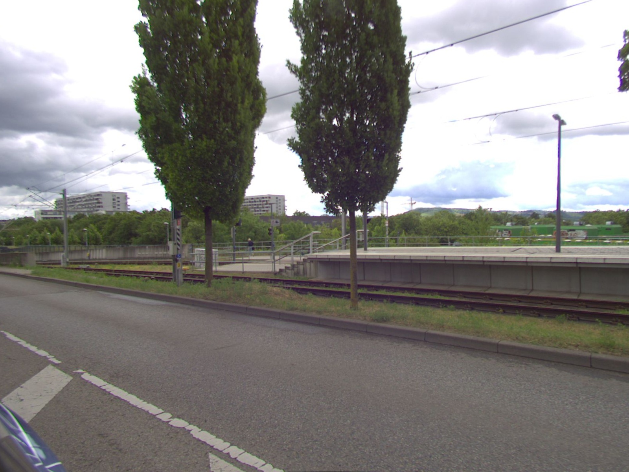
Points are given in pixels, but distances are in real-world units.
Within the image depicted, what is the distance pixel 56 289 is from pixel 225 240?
32.2 m

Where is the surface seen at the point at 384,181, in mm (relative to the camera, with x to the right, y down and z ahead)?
(1420, -1079, 7834)

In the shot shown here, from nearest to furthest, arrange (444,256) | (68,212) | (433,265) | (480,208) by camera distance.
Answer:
(444,256)
(433,265)
(480,208)
(68,212)

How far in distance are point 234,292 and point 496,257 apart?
7.43 meters

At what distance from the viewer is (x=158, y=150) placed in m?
11.2

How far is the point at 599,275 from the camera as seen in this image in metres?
10.1

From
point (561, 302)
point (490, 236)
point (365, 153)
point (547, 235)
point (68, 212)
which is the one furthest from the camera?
point (68, 212)

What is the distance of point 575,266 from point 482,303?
3.38 metres

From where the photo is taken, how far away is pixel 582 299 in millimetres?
9263

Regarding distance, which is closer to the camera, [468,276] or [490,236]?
[468,276]

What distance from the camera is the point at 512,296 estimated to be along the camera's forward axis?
1030 cm

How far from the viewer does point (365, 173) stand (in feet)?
24.9

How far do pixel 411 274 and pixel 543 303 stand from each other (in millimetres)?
4792

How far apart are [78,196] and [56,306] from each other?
3756 centimetres

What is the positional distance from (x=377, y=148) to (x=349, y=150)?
555mm

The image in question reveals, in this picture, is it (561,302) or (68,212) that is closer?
(561,302)

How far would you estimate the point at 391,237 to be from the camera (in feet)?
95.9

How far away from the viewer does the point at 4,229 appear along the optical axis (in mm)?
69382

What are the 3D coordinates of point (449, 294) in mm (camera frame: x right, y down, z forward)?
(4047, 1687, 11518)

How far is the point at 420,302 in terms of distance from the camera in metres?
10.5

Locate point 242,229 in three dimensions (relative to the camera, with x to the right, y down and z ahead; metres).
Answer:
(-8.07, -0.71, 44.87)

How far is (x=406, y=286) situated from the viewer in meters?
12.4

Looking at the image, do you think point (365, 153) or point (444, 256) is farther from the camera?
point (444, 256)
